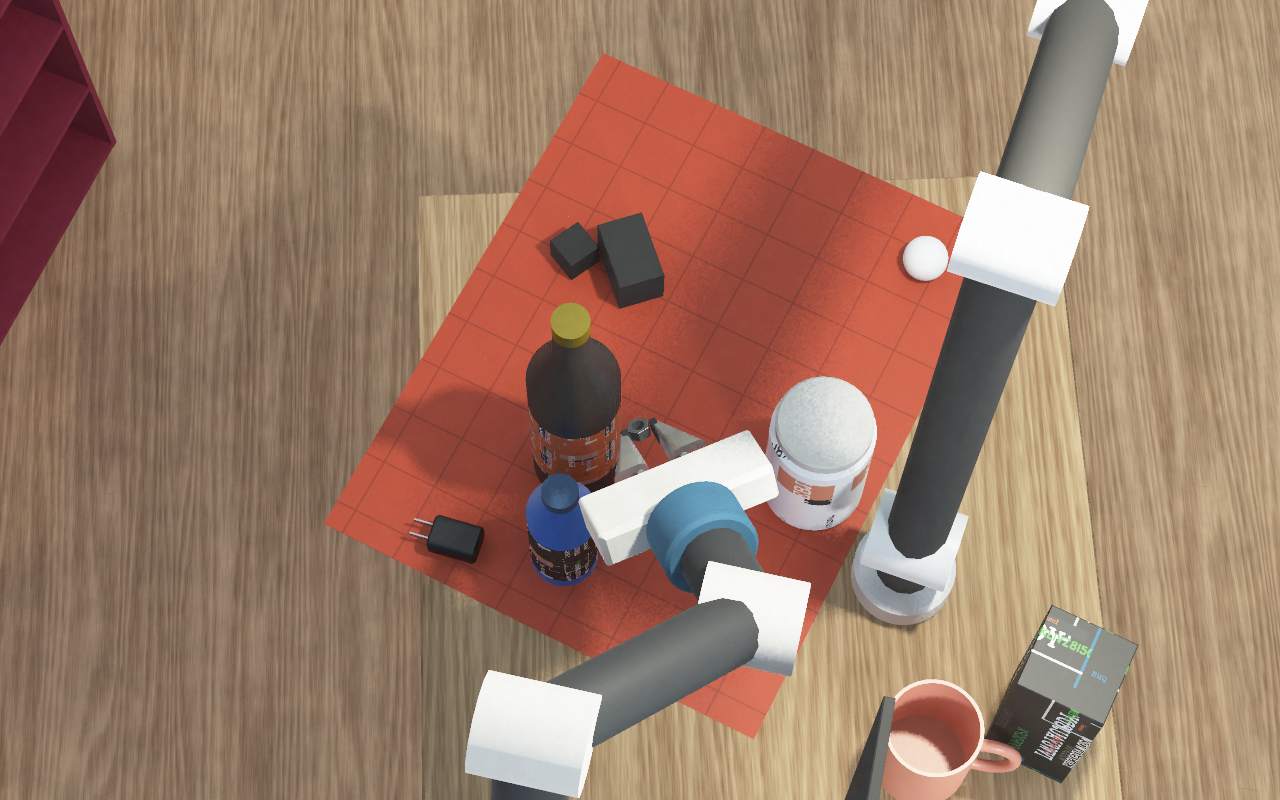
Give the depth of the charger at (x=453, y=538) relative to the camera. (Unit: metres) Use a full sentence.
From the viewpoint of this photo, the charger at (x=453, y=538) is 2.09 metres away.
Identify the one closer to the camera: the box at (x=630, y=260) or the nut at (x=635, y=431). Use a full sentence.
Depth-wise, of the box at (x=630, y=260) and the nut at (x=635, y=431), the nearer is the nut.
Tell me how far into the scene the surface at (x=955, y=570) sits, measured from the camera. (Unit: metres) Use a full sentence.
Relative to the camera, the surface at (x=955, y=570) sits at a depth of 2.08 metres.
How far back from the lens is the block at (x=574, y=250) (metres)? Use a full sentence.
The z-distance from the camera to the block at (x=574, y=250) is 2.18 metres.
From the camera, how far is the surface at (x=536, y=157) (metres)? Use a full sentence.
Relative to the camera, the surface at (x=536, y=157) sits at a depth of 3.22 metres.
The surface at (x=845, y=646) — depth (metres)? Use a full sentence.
From the viewpoint of this photo, the surface at (x=845, y=646) is 2.09 metres away.
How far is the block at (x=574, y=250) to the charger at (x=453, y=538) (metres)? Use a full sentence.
Measured point to point, the block at (x=574, y=250) and the charger at (x=453, y=538) are 0.28 metres apart.
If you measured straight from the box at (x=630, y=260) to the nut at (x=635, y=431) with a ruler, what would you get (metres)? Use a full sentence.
The box at (x=630, y=260) and the nut at (x=635, y=431) sit about 0.35 metres from each other.
